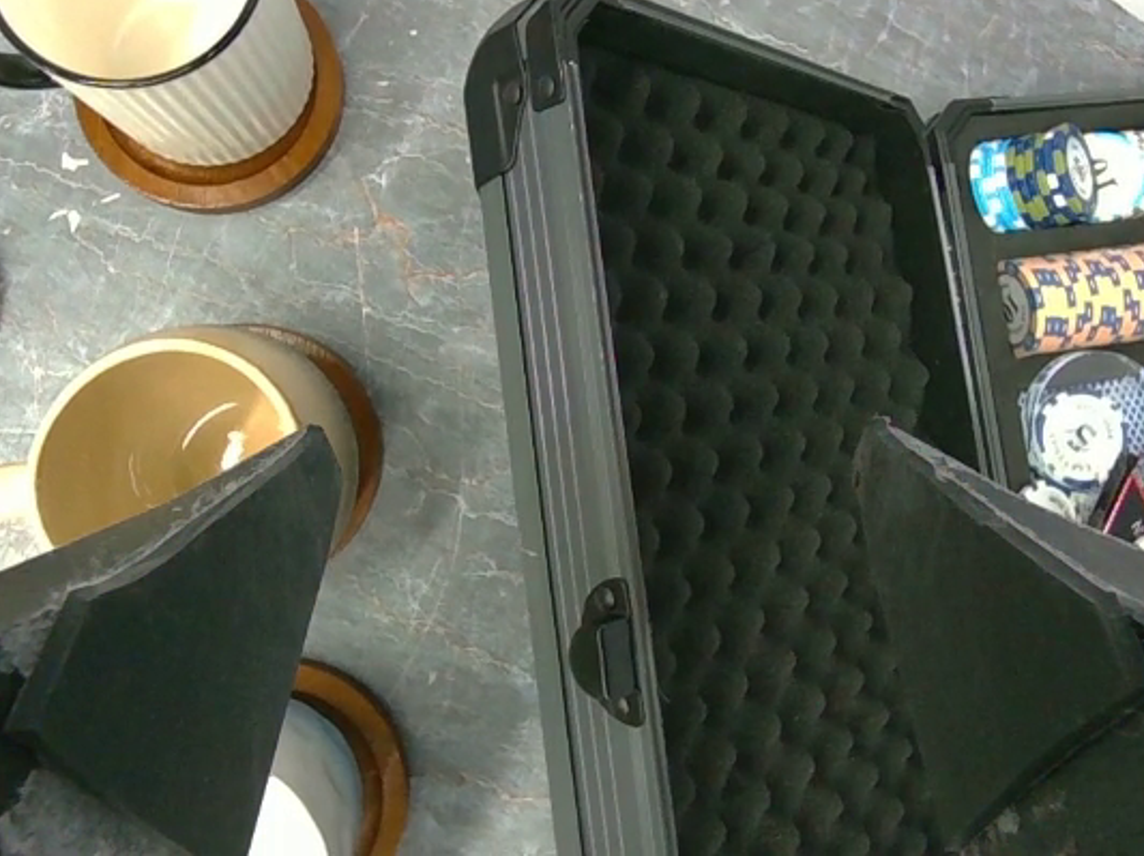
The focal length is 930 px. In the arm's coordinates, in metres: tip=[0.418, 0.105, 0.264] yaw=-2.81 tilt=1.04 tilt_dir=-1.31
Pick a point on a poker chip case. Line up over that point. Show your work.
Poker chip case: pixel (840, 657)
Where the gripper would land: (557, 458)
Error right in the picture ≈ 0.101 m
Error up in the picture ≈ -0.063 m
Picture right, in the arm's axes = (cos(yaw), sin(yaw)) = (cos(-2.81), sin(-2.81)) = (-0.946, -0.326)
Picture up, in the arm's axes = (-sin(yaw), cos(yaw)) = (0.326, -0.946)
Move = error right × picture right + error up × picture up = 0.101 × (-0.946, -0.326) + (-0.063) × (0.326, -0.946) = (-0.116, 0.027) m
Goal = tip + move = (0.418, 0.105) + (-0.116, 0.027) = (0.302, 0.132) m
Length of the move = √((-0.116)² + 0.027²) = 0.119 m
Lined up before the move (within 0.02 m)? 0.119 ≥ 0.02, so no
